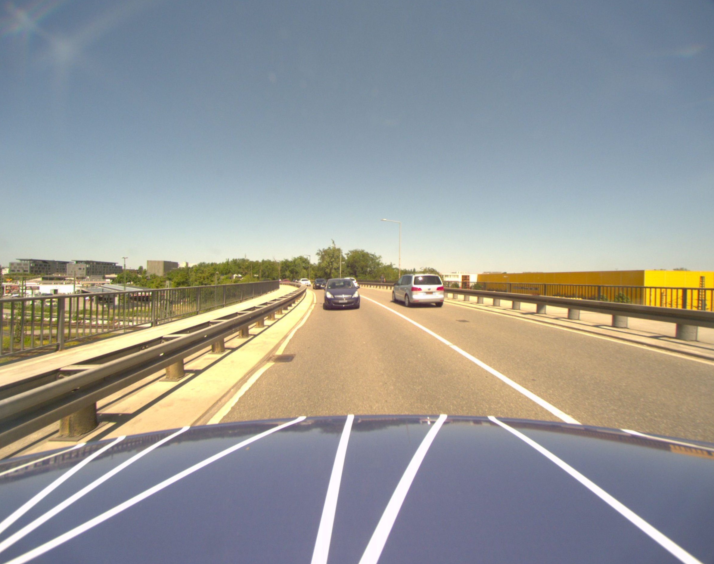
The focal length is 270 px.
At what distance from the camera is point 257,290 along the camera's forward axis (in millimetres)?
17457

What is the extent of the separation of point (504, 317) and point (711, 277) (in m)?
121

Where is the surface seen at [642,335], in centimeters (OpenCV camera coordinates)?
(718, 133, 707)

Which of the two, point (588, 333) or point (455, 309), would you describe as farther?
point (455, 309)

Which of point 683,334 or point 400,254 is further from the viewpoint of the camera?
point 400,254

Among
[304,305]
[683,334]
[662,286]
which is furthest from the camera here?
[662,286]

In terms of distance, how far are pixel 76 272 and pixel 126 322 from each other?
68703mm

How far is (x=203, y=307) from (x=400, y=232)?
2845 cm

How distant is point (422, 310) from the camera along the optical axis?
13.0 m

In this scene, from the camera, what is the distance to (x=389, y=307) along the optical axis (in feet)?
46.9

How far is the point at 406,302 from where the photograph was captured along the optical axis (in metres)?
13.7

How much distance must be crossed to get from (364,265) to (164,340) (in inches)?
2237

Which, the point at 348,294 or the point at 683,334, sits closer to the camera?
the point at 683,334

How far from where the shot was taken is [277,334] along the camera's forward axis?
7674mm

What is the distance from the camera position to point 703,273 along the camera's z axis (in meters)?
81.7

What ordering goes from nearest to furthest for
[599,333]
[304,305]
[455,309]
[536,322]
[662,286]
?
[599,333]
[536,322]
[455,309]
[304,305]
[662,286]

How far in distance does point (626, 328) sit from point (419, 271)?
65243 mm

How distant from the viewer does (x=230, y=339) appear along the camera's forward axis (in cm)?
497

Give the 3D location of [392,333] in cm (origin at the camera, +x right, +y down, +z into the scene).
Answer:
(104, 149, 807)

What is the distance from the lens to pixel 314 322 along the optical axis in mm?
10045

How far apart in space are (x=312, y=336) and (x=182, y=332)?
350cm

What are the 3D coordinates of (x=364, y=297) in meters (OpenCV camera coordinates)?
(0.54, 1.17, 21.32)

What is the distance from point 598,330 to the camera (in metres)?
7.70
